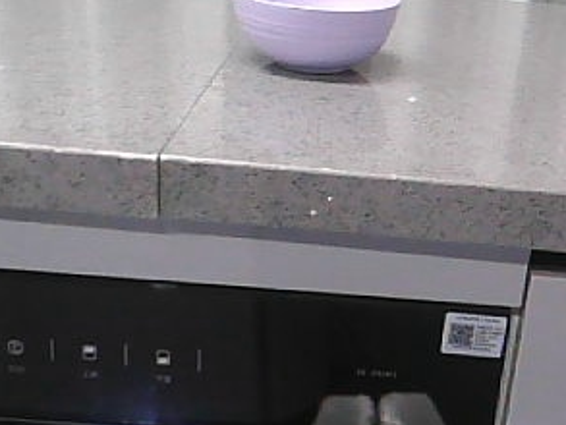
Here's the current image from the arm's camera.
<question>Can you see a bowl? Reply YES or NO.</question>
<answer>YES</answer>
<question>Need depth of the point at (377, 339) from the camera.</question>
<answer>24.3 inches</answer>
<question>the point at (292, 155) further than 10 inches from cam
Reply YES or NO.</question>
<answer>YES</answer>
